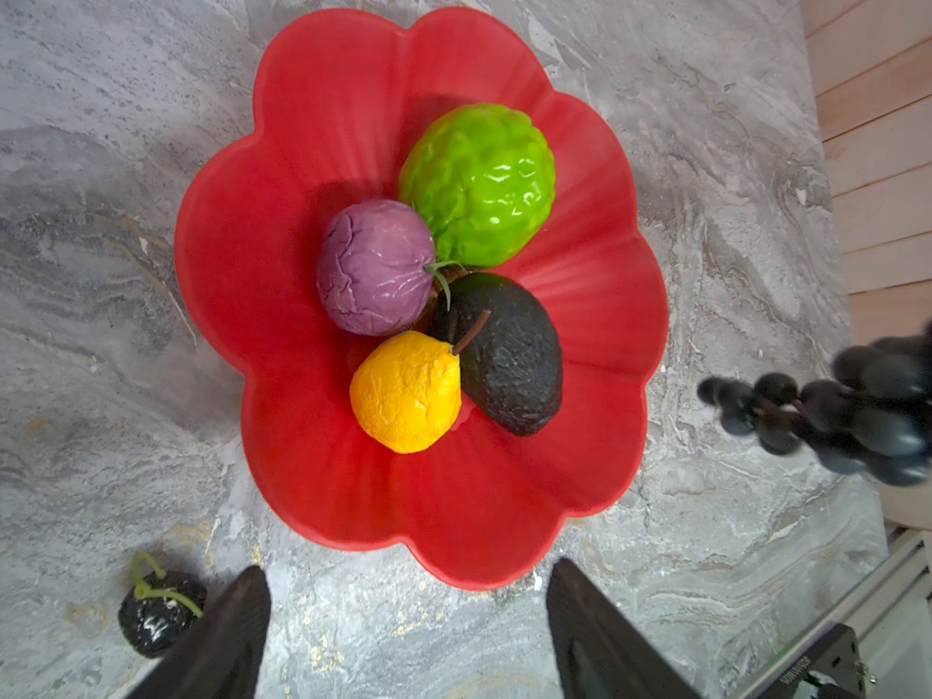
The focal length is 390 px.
Lateral shift needed to align the end effector with the dark avocado? Answer in inches. Roughly is fine. -> My estimate is 2 inches right.
Relative move from jaws to the yellow fruit at 405,394? Answer in inches. Roughly is fine. -> Go 0 inches right, 0 inches up and 3 inches forward.
Is the gripper lined up with the red flower-shaped fruit bowl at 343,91 to within 2 inches? Reply YES or NO. -> NO
Which is more near to the fingers, the bumpy green ball or the purple fruit at 374,267? -> The purple fruit, it's closer.
How far forward along the gripper's pointing direction does the red flower-shaped fruit bowl sit relative to the gripper's fingertips? Answer in inches. Roughly is fine. -> Still 6 inches.
Give the along-axis distance from the fingertip plane to the dark avocado. Answer in inches. Roughly is fine. -> Approx. 4 inches.
